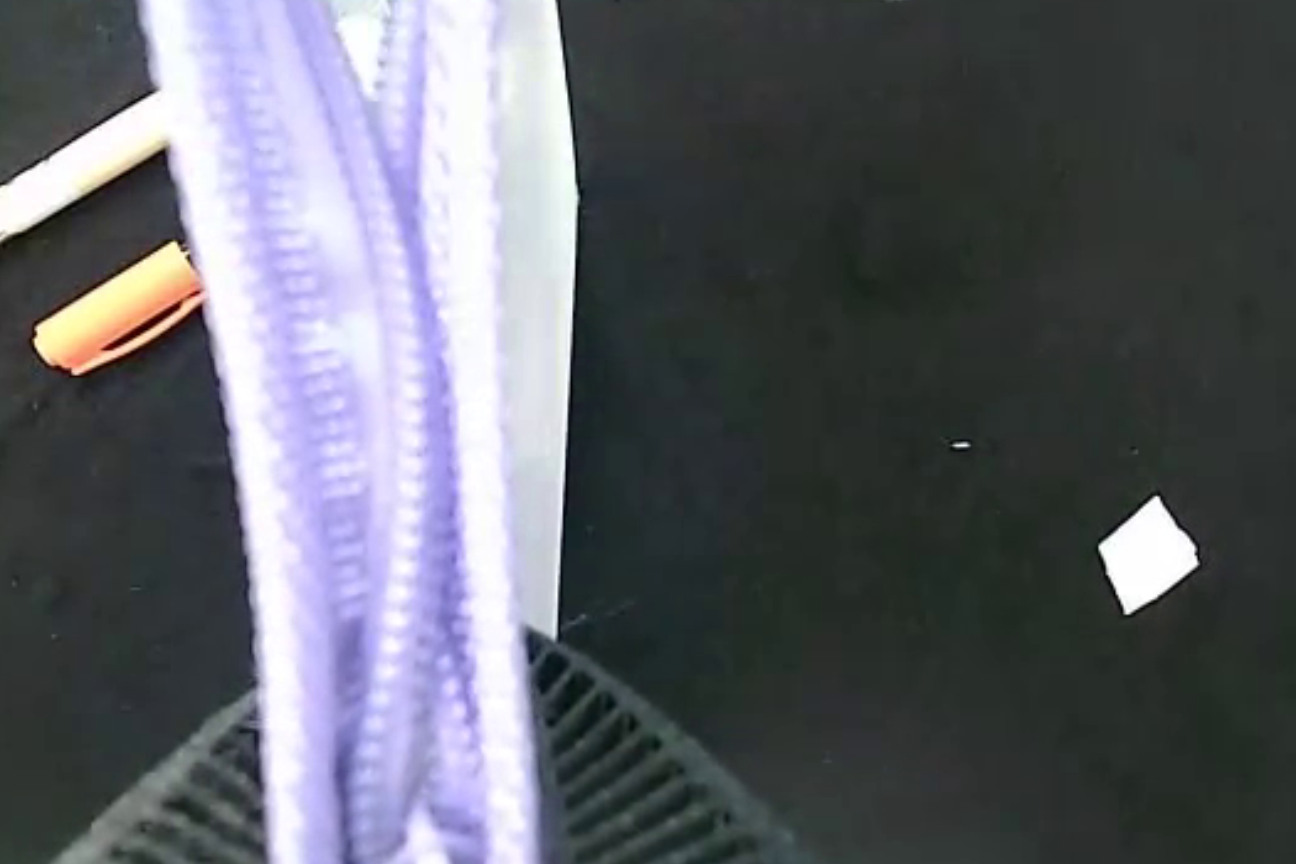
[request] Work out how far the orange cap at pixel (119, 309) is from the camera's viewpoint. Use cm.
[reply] 26.3
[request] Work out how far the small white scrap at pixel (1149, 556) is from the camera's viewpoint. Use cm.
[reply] 28.5
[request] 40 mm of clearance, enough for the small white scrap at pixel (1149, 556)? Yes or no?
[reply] Yes
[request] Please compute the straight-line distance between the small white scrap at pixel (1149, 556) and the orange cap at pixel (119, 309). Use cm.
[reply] 26.1
